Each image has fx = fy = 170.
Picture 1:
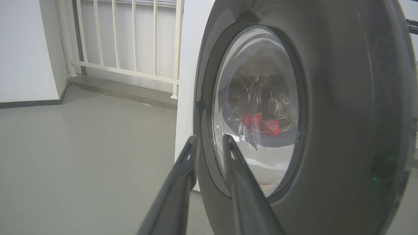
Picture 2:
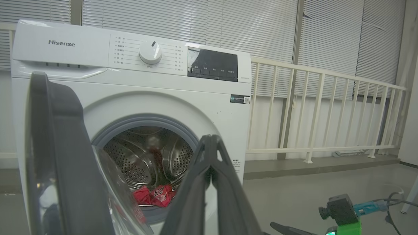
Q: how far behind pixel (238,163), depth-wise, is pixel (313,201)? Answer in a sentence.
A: My estimate is 67 cm.
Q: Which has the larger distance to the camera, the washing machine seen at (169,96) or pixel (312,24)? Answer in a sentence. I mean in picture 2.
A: Pixel (312,24) lies farther out.
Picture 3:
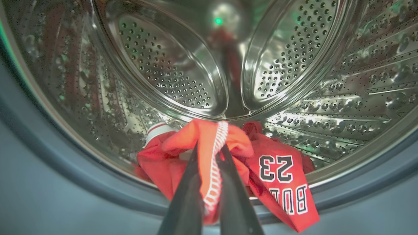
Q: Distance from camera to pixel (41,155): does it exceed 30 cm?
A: No.
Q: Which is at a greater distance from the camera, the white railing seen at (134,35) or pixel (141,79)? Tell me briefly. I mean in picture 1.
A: Pixel (141,79).
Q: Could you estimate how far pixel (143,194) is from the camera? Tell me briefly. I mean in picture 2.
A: Roughly 55 cm.
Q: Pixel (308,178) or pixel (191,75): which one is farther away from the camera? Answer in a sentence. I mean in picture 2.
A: Pixel (308,178) is the farther one.
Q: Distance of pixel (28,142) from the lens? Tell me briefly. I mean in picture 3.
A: Roughly 12 cm from the viewpoint.
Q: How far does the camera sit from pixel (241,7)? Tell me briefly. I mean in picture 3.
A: About 31 cm.
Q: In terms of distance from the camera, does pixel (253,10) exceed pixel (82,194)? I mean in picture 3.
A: Yes.
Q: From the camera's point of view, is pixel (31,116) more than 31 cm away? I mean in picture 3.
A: No.
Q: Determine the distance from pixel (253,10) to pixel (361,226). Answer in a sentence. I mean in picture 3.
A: It's about 35 cm.
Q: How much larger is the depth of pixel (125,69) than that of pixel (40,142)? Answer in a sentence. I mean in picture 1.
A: It's 54 cm deeper.
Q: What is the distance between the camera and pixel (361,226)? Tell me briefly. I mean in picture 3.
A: 13 cm.
